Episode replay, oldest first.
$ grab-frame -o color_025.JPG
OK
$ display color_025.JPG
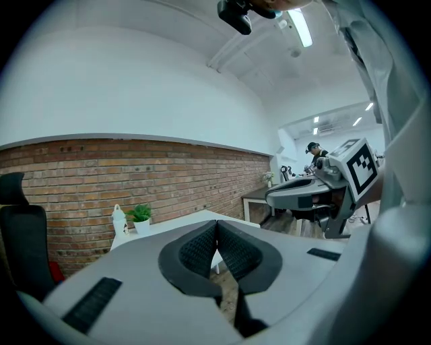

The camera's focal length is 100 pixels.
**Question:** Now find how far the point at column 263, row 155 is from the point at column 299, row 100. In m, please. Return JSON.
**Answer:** {"result_m": 2.16}

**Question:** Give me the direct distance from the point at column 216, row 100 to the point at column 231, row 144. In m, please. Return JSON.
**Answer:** {"result_m": 0.66}

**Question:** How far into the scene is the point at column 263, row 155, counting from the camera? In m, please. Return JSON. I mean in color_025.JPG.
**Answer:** {"result_m": 2.36}

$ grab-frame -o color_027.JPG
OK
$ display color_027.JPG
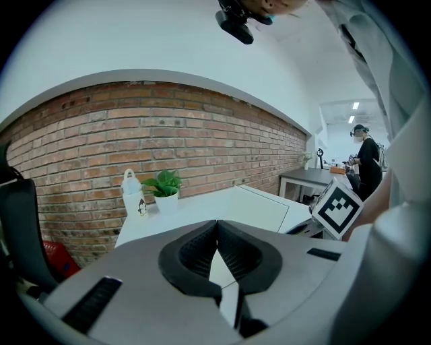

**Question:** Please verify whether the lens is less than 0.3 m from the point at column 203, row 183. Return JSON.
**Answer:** {"result": false}

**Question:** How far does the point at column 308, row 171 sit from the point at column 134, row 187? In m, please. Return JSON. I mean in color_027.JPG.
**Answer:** {"result_m": 2.12}

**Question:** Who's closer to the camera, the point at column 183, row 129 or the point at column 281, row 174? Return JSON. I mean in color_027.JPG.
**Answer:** {"result": "point at column 183, row 129"}

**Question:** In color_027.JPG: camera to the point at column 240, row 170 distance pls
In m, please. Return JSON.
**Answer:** {"result_m": 0.83}

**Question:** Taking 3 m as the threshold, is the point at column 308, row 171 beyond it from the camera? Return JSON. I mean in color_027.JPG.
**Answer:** {"result": false}

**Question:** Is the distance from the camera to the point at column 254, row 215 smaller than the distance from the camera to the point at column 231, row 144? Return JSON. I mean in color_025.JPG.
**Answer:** {"result": false}

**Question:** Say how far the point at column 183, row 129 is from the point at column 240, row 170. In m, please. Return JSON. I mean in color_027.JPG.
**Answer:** {"result_m": 0.54}

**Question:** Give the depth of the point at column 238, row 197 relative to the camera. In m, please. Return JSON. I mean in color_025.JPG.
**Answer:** {"result_m": 1.48}

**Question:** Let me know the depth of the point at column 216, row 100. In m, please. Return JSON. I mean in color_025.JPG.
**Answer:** {"result_m": 1.24}

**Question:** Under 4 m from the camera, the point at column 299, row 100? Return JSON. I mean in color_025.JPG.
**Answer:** {"result": true}

